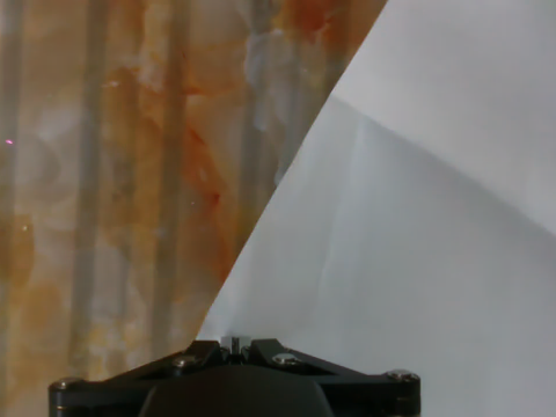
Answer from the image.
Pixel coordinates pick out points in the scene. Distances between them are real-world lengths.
Straight-line distance, point (125, 355) to point (124, 168): 93 millimetres.
Relative to the camera, point (445, 269) sits at a depth of 277 millimetres.
A straight line from point (542, 262) to point (126, 121) would be 226 millimetres long.
The photo places point (124, 168) at a depth of 254 millimetres.
As far as I can tell, point (126, 121) is 253 millimetres from the camera.
Point (118, 175) sits 254 millimetres from the camera.
In camera coordinates, point (542, 262) has a depth of 284 millimetres.
